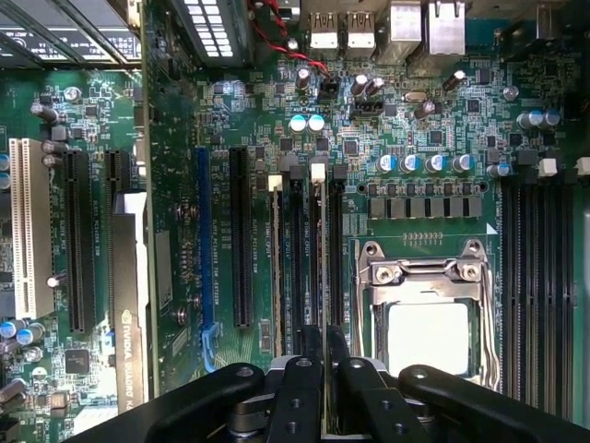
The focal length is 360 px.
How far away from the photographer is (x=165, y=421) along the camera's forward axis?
0.259ft

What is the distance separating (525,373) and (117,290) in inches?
8.21

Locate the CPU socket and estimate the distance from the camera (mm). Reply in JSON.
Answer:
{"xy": [427, 309], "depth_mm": 187}

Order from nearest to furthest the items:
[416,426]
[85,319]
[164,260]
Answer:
[416,426], [164,260], [85,319]

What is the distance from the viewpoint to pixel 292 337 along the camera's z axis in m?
0.188

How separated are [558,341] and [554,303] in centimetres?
2.1

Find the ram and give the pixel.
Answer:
(322, 257)

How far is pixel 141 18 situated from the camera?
11.4cm

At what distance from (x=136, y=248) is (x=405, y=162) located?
5.21 inches

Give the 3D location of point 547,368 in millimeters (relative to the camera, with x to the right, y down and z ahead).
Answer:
(138, 78, 196)

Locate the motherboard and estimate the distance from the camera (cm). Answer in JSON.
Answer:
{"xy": [405, 129], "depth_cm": 19.1}

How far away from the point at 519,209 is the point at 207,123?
172 millimetres

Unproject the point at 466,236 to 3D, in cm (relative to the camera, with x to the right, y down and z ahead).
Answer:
(9.2, 0.6, 19.3)

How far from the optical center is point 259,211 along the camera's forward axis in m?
0.189

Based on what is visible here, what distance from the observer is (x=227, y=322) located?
0.190 m

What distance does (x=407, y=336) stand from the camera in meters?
0.186

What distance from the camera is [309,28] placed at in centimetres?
17.3

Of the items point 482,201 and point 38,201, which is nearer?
point 38,201

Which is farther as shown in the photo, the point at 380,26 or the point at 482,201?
the point at 482,201

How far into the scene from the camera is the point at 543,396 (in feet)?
0.644
